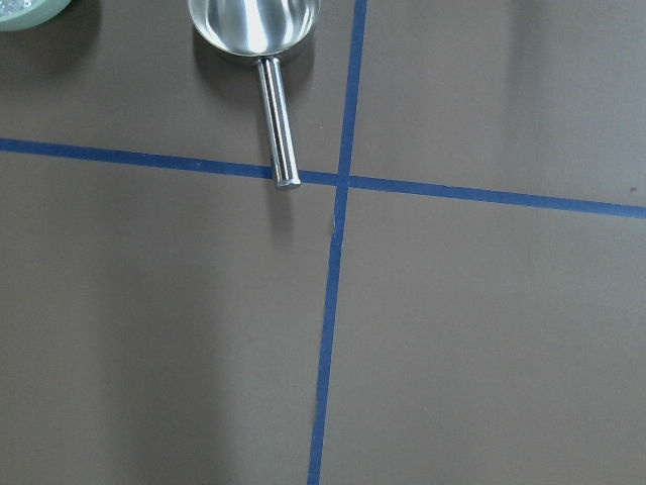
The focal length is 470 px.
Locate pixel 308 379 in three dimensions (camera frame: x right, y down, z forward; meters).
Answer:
(-0.013, 0.115, 0.388)

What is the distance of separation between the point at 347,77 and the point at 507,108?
0.140m

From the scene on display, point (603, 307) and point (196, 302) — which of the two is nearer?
point (196, 302)

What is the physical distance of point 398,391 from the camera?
1.298ft

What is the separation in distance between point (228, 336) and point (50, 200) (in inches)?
6.93

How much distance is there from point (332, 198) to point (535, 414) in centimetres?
25.9

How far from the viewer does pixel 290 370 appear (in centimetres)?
38.7

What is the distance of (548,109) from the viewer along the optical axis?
40.3 cm

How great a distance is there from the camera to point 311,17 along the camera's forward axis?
346 millimetres

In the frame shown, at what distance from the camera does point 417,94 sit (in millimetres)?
392

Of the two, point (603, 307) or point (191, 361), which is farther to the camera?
point (603, 307)

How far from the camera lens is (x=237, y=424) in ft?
1.258

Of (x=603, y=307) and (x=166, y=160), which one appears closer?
(x=166, y=160)

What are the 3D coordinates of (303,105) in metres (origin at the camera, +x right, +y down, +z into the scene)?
(-0.017, -0.111, 0.383)

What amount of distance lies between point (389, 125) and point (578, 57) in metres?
0.180

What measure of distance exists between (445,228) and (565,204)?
0.110m

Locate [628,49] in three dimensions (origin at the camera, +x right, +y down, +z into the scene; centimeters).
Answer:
(26.8, -16.9, 40.9)

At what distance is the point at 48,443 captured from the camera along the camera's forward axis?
14.53 inches

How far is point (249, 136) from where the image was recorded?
0.379 m

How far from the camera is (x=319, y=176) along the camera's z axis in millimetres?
386

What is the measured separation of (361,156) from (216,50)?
138mm
